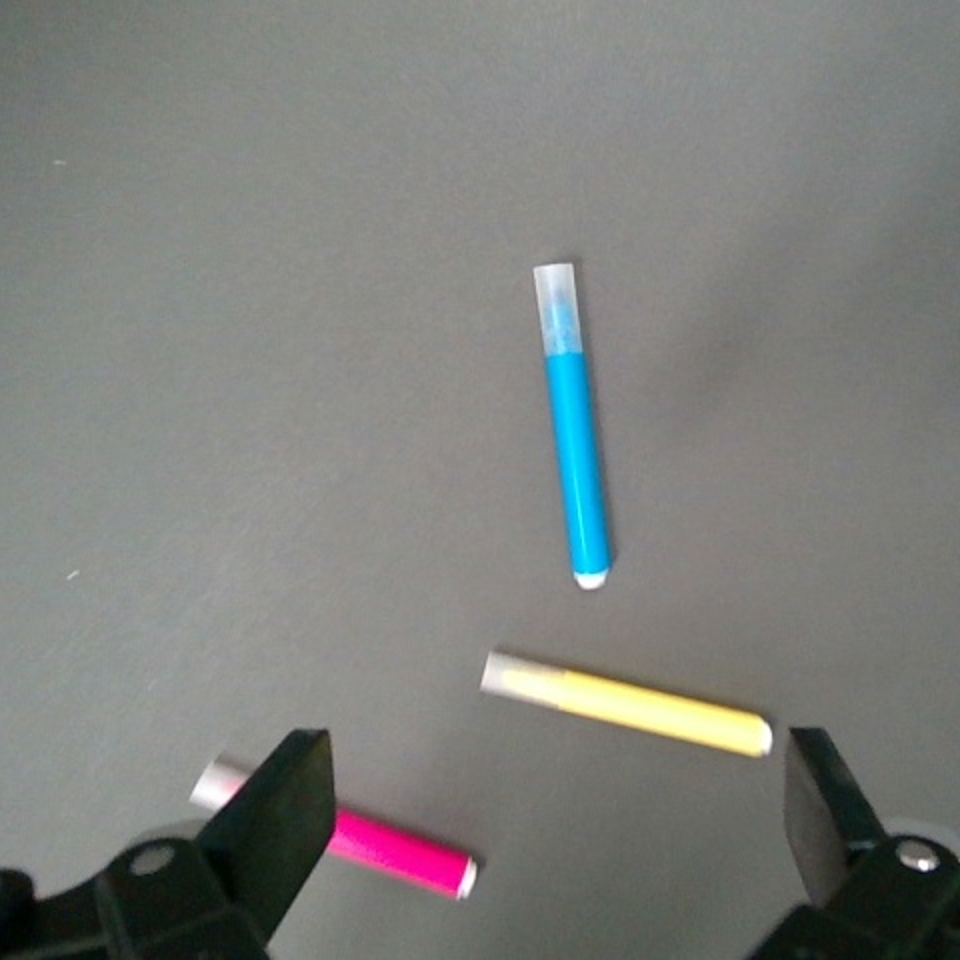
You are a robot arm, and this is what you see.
If a wipe transition reveals the image starting from the right edge, is the gripper revealed before or after the pink marker near [361, 841]?

before

If image x increased to the left instead, would the x of the pink marker near [361, 841] minus the x of the blue marker near [557, 289] be positive or negative?

positive

